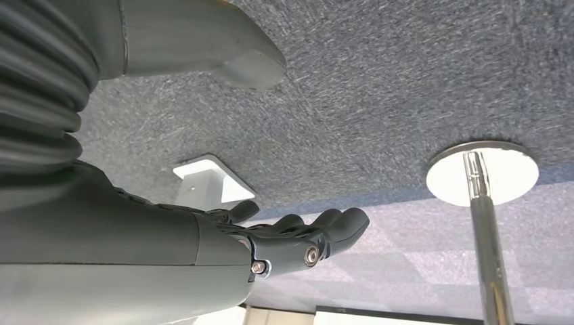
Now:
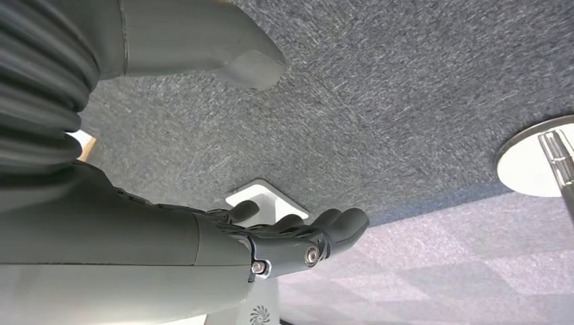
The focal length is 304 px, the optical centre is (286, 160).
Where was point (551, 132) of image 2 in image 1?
[473, 152]
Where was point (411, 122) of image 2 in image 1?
[362, 124]
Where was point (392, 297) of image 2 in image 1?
[321, 277]
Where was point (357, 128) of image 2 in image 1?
[312, 121]
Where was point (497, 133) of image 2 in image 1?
[431, 146]
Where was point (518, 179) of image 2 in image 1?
[441, 188]
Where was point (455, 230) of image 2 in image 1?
[384, 224]
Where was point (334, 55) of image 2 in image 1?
[300, 48]
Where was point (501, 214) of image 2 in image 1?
[423, 215]
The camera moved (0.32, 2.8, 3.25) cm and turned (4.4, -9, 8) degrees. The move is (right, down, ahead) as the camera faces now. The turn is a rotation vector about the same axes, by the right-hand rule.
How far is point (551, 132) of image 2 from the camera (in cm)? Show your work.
In image 1: (473, 152)
Lens distortion: small
With the camera's turn undone = (473, 152) rotated by (-4.4, 9, -8) degrees = (544, 143)
Shift in y = 143 - 132 = 11 px
Pixels from centre = 143 - 160 = -17 px
Depth = (focal length * move down - pixels from centre * move ahead) / shift = (304 * 2.8 - (-17) * 3.25) / 11 = (851.2 - (-55.25)) / 11 = 906.45 / 11 = 82.4 cm
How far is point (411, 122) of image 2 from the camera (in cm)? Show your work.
In image 1: (362, 124)
Lens distortion: small
With the camera's turn undone = (362, 124) rotated by (-4.4, 9, -8) degrees = (410, 132)
Shift in y = 132 - 122 = 10 px
Pixels from centre = 132 - 160 = -28 px
Depth = (focal length * move down - pixels from centre * move ahead) / shift = (304 * 2.8 - (-28) * 3.25) / 10 = (851.2 - (-91)) / 10 = 942.2 / 10 = 94.2 cm
